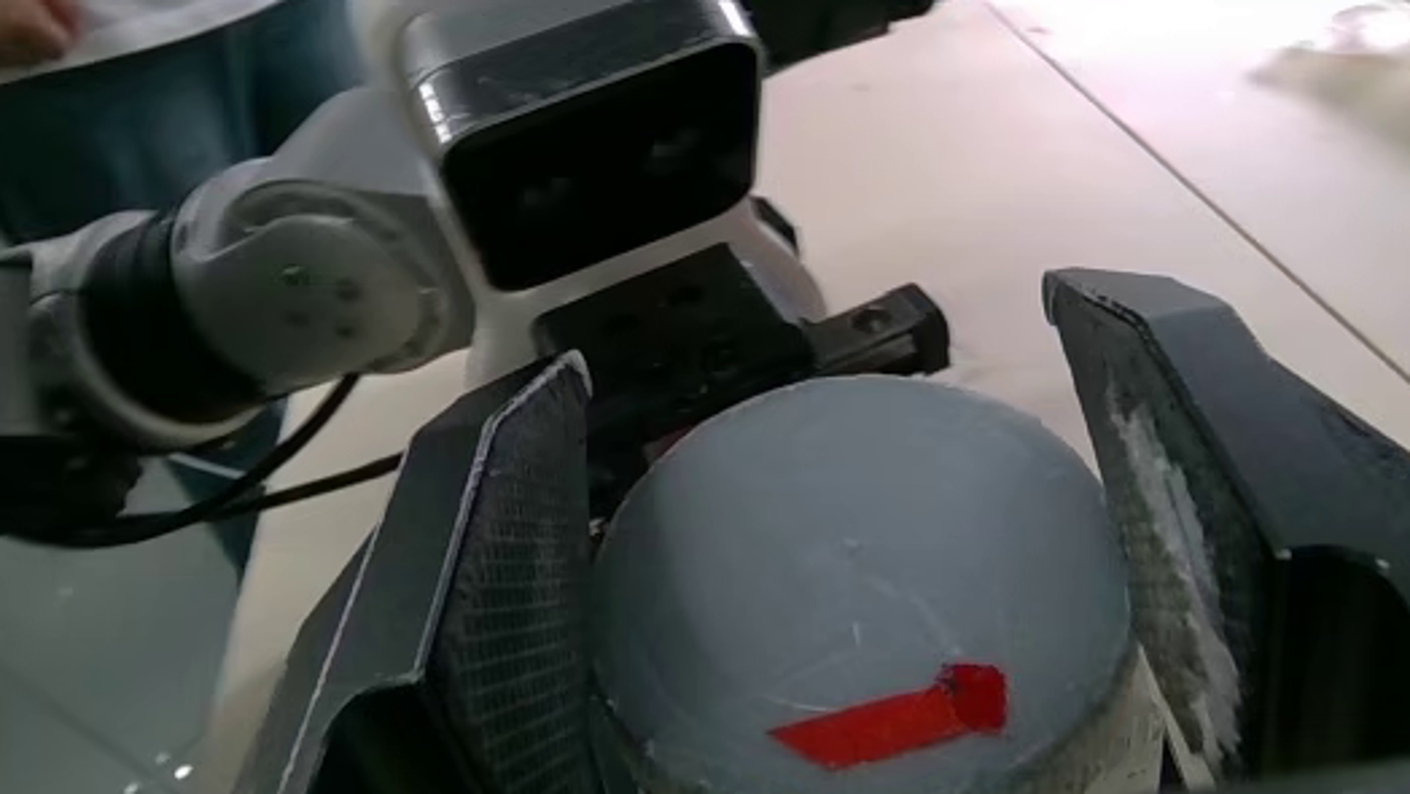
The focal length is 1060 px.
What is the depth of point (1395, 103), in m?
0.467
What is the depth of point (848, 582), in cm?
9.5
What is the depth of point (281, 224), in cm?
22.5
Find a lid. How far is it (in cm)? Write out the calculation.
Position in the image: (865, 574)
Edges: (595, 661), (1119, 562)
Apparent size = √((1119 - 595)² + (661 - 562)²) = 533 px
True size ≈ 4.6 cm
Distance = focal length · true size / apparent size = 1060 · 4.6 / 533 = 9.1 cm
